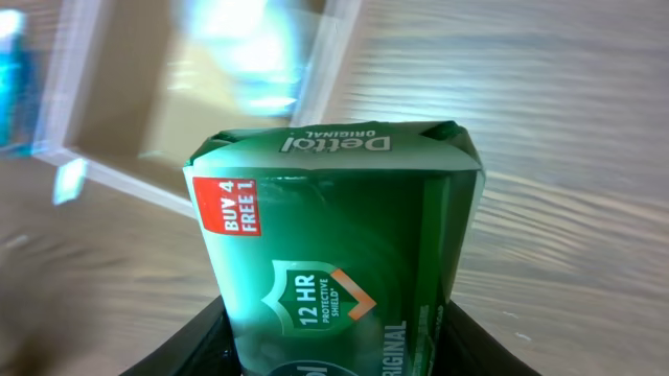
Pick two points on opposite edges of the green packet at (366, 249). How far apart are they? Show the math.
Real size ≈ 4.8 cm
Edges: (208, 251), (460, 248)
Size in the image = √((460 - 208)² + (251 - 248)²) = 252 px
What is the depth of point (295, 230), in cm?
6.1
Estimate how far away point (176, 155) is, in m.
0.343
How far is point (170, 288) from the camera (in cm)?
35.1
